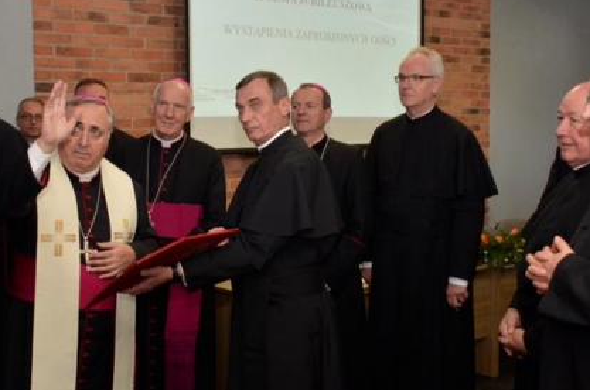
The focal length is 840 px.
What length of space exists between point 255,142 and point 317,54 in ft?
11.5

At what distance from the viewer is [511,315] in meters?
3.13

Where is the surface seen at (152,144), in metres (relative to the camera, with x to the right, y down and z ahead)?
(-0.73, -0.25, 4.26)

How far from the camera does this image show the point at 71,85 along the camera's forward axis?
530 centimetres

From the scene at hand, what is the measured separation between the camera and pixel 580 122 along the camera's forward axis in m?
3.13

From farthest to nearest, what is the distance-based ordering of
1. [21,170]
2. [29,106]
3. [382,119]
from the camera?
1. [382,119]
2. [29,106]
3. [21,170]

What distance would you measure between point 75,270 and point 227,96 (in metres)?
3.18

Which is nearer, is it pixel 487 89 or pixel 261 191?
pixel 261 191

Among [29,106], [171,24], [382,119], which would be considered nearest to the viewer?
[29,106]

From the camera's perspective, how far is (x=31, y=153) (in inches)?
112

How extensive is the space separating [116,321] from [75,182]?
54 cm

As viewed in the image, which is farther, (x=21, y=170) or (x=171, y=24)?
(x=171, y=24)

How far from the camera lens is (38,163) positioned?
9.38 ft

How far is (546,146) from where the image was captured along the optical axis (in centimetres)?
864

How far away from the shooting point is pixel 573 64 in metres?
8.82

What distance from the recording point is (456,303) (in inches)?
165

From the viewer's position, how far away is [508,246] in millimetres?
6003

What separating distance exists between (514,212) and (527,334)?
566cm

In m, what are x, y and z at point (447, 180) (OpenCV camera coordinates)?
(0.76, -0.07, 4.28)

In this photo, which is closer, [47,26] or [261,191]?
[261,191]

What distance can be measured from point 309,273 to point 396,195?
132cm

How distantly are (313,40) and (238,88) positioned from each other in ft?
11.1

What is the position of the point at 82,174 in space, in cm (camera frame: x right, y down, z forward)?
(-78, -8, 308)
